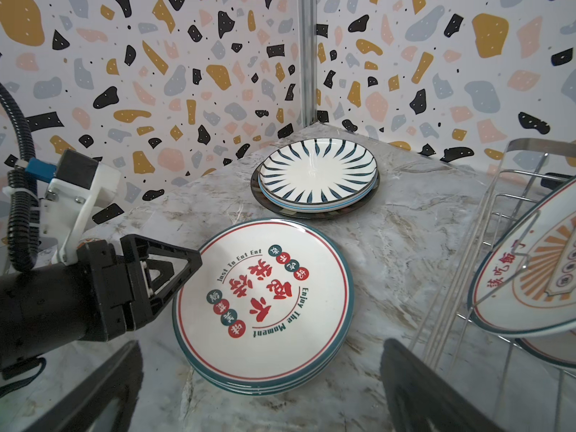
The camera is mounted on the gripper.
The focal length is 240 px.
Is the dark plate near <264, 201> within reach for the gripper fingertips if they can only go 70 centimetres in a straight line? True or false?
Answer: true
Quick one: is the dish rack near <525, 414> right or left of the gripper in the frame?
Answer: right
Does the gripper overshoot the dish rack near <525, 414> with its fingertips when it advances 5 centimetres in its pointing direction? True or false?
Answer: true
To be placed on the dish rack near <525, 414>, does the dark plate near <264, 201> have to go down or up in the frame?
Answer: down
